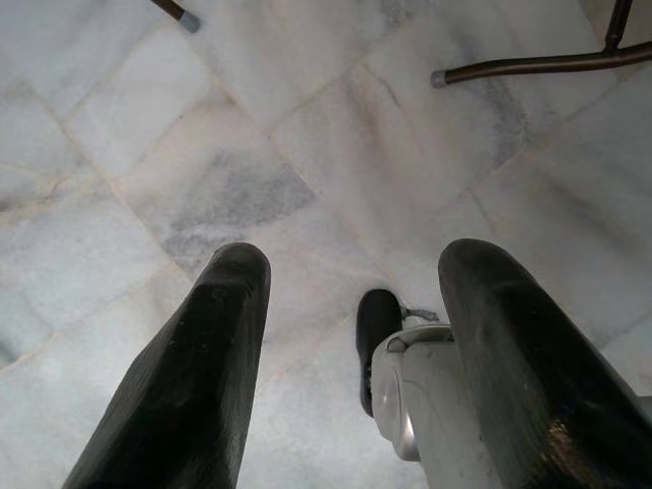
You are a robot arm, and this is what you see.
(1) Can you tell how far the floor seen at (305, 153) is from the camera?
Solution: 0.678 meters
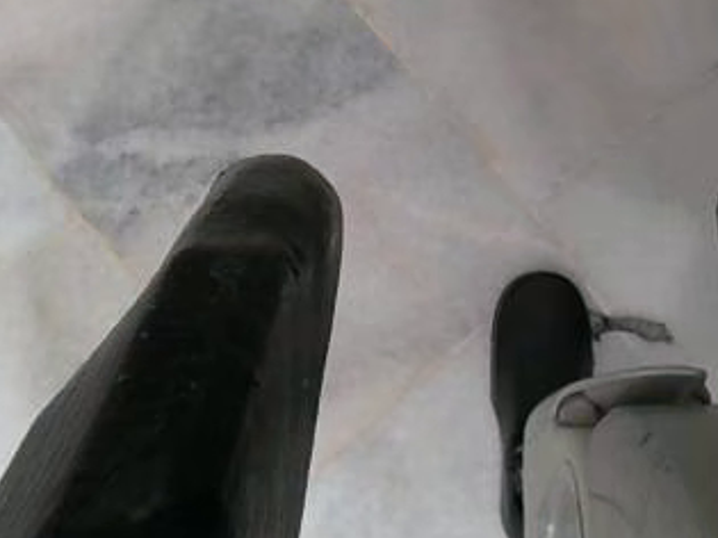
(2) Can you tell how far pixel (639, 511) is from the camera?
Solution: 0.259 meters
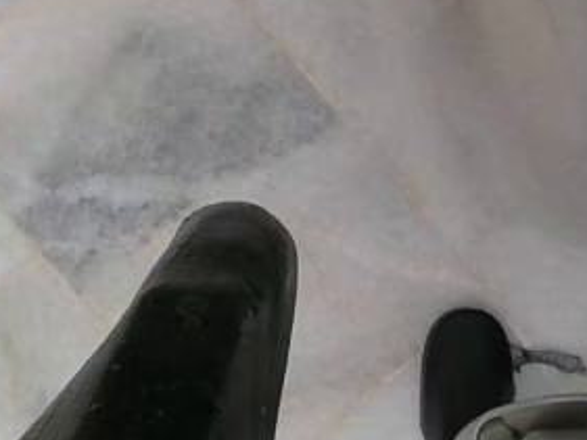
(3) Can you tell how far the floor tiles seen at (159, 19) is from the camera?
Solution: 0.695 meters
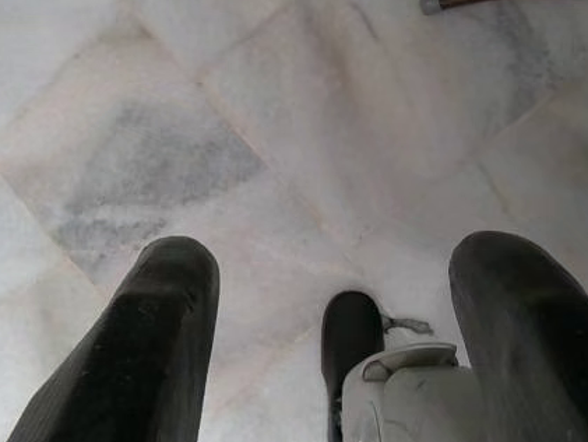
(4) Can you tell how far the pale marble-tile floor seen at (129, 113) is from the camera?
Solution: 0.683 meters
